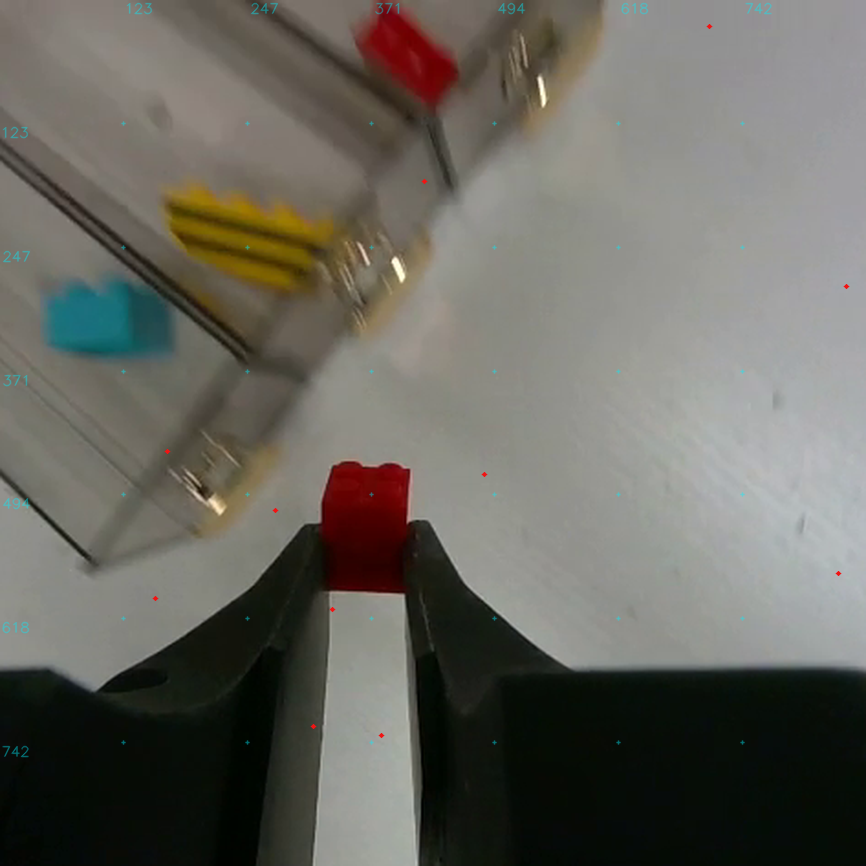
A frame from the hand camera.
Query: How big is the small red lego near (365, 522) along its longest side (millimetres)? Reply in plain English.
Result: It's 24 mm long.
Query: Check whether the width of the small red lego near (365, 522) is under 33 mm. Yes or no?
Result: yes
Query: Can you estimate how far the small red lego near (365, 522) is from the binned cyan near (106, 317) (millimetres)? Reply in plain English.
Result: 149 mm or so.
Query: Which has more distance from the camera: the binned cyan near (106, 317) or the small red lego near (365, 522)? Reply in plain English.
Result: That would be the binned cyan.
